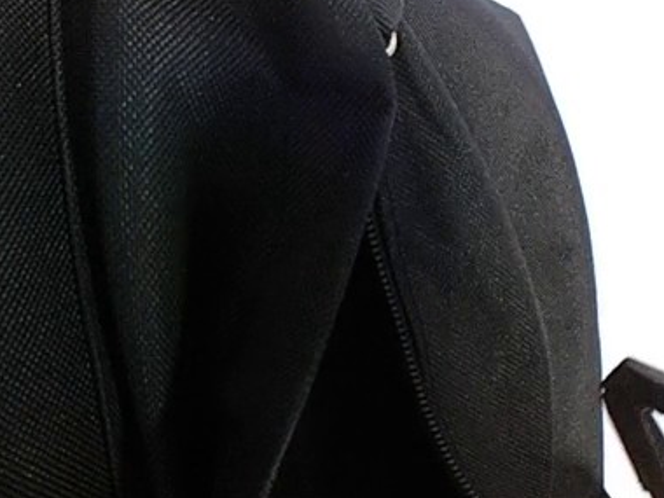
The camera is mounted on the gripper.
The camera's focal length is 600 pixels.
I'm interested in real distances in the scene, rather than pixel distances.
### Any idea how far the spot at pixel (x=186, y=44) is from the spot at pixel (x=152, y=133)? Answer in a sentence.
I get 2 cm.

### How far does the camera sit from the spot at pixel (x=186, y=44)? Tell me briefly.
Roughly 11 cm from the viewpoint.

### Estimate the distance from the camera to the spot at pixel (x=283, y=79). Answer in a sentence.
The camera is 12 cm from the spot at pixel (x=283, y=79).

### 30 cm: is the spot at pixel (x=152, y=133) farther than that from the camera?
No.

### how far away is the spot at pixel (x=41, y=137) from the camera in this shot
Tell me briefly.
Roughly 9 cm.

